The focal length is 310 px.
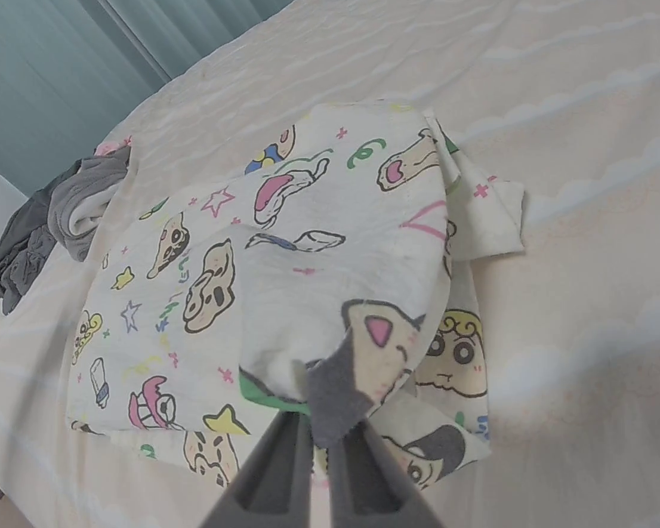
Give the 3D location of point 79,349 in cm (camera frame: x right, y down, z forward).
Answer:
(-18.9, 7.0, 19.1)

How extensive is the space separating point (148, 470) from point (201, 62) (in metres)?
1.340

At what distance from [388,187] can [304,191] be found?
0.045 meters

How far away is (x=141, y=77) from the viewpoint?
126.0 cm

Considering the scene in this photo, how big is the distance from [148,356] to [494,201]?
0.617 feet

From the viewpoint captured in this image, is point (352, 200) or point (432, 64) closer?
point (352, 200)

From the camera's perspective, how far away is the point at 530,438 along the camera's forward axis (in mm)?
93

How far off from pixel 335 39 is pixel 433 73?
0.894ft

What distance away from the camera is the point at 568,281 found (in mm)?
115

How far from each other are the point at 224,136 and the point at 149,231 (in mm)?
211

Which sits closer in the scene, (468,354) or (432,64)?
(468,354)

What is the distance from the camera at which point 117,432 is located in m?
0.156

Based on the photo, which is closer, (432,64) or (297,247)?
(297,247)

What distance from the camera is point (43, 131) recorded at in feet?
4.397

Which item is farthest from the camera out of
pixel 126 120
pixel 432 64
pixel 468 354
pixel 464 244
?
pixel 126 120

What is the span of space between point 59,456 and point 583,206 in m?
0.411

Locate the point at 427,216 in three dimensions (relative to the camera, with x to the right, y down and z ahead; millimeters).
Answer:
(33, -15, 100)

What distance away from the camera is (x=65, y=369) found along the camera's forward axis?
0.829 ft

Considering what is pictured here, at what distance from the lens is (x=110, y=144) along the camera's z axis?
65.7 cm

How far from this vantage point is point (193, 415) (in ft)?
0.360

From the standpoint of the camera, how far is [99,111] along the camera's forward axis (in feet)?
4.424

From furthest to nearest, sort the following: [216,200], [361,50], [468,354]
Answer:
[361,50] > [216,200] > [468,354]

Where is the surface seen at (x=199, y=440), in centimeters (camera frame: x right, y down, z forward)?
(-6.5, 9.1, 13.9)
